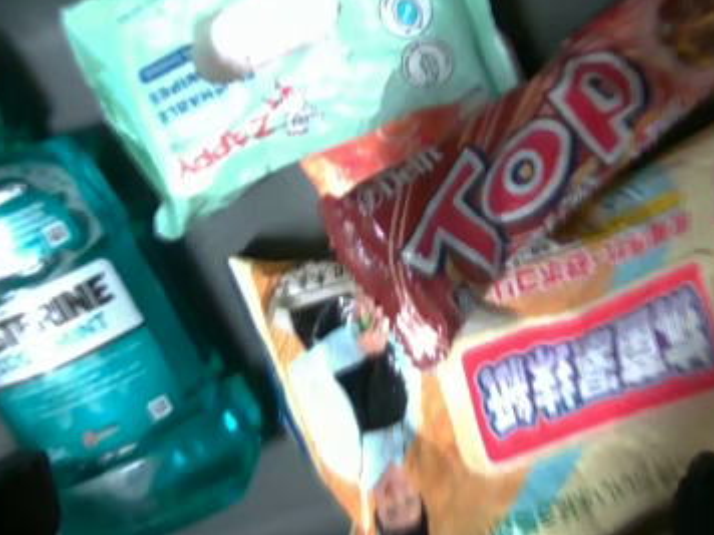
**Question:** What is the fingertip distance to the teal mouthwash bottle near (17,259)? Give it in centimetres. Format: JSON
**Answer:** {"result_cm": 14.4}

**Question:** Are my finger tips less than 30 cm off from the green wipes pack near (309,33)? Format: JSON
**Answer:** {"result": true}

